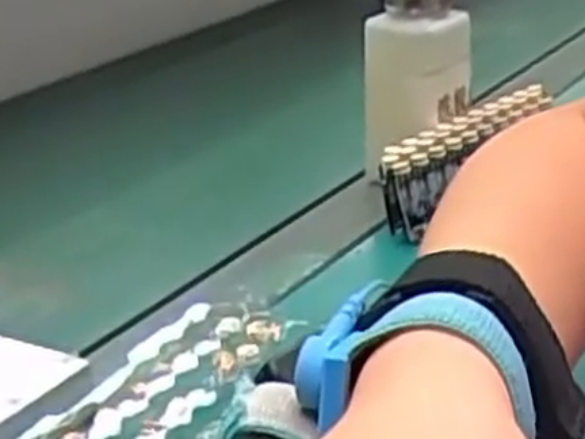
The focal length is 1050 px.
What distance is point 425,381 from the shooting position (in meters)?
0.204

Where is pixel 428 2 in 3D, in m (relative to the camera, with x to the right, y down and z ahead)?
(0.082, -0.130, 0.641)

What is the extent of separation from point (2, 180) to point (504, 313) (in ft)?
2.323

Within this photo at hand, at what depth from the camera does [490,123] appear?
0.659 m

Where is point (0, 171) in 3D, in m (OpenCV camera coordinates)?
(-0.233, -0.037, 0.886)

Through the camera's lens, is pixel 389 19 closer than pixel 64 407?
No

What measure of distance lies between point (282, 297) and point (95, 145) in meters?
0.495

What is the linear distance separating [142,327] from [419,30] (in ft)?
0.803

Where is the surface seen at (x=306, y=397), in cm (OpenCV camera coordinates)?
(0.3, 4.0, 23.7)

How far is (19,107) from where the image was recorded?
908mm

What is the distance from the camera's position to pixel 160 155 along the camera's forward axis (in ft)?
3.481

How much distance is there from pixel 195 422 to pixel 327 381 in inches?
7.81

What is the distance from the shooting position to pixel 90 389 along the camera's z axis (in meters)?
0.431

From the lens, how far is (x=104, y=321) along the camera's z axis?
0.591m

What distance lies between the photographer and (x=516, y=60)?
924 mm

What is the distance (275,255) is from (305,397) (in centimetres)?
35.3

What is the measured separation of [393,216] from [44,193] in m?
0.412

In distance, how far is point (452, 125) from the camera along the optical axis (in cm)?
64.3

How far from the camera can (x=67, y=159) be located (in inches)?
37.37
